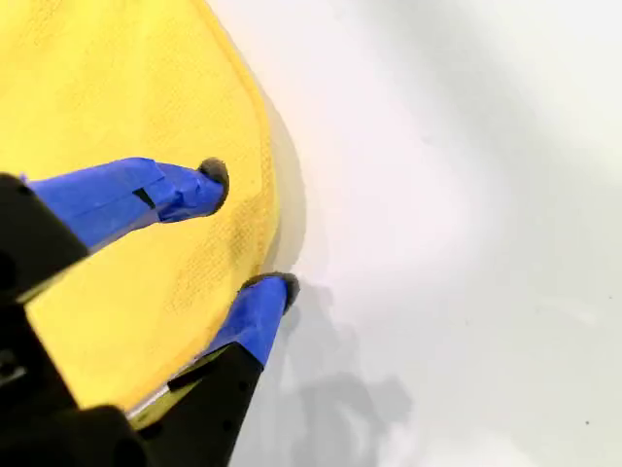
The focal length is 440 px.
What depth does the camera see the spot at (577, 58) at? Report lengths in mm.

154 mm.

does the spot at (416, 161) exceed 250 mm in distance from the camera
(Y/N)

N.

In this picture, how far from the camera is the spot at (300, 234)? Report lengths in mm.

178 mm.

Let me check the distance from the spot at (437, 56) to the spot at (390, 289). Report lengths in mm.

90 mm.

Can you tell how far the spot at (437, 56) is from the camera? Report lengths in mm.

166 mm.

